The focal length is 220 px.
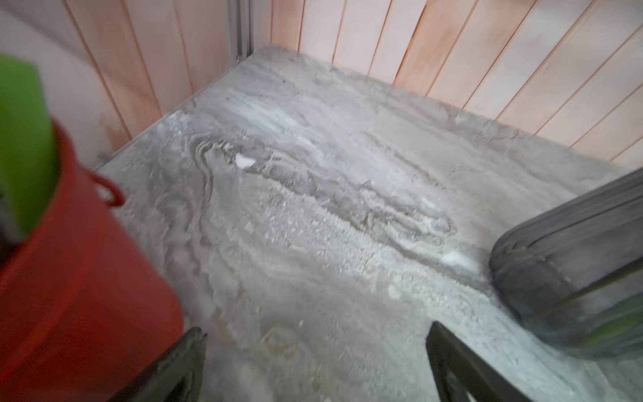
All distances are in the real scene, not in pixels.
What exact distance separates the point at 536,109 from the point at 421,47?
0.220 metres

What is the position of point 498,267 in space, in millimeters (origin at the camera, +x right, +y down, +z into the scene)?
(146, 46, 180)

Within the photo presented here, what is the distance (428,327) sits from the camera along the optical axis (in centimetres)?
16.4

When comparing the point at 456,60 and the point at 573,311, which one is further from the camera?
the point at 456,60

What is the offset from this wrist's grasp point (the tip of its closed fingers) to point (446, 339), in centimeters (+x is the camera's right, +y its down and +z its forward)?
(4.7, -0.5, -1.5)

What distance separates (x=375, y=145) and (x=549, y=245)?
0.613 feet

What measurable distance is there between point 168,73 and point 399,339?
39.4 centimetres

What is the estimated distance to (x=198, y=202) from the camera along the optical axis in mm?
190

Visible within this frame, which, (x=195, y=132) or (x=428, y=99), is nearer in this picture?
(x=195, y=132)

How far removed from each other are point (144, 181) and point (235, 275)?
0.115 metres

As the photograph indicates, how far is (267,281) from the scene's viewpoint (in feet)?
0.532

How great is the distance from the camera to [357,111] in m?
0.330

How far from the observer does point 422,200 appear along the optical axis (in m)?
0.245

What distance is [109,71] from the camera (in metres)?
0.244

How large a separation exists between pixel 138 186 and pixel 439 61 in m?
0.452

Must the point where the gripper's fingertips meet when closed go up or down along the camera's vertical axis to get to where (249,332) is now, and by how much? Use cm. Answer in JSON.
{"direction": "down", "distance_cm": 2.4}

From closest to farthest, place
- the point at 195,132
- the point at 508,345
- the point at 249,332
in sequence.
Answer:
1. the point at 249,332
2. the point at 508,345
3. the point at 195,132

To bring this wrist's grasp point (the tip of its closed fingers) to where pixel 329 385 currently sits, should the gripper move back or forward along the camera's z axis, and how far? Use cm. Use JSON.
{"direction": "forward", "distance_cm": 3.8}

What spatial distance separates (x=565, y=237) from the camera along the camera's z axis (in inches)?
5.60

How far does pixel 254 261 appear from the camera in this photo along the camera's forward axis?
16.9 cm

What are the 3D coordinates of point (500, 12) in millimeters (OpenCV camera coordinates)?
(263, -257, 320)

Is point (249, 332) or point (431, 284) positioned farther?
point (431, 284)

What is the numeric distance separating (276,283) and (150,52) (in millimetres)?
315

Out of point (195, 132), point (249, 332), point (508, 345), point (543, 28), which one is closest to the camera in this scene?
point (249, 332)

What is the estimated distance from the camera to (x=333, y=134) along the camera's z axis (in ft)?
0.939

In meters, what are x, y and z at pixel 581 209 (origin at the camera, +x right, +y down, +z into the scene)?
(0.162, 0.002, 0.137)

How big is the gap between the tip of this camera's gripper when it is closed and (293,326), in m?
0.060
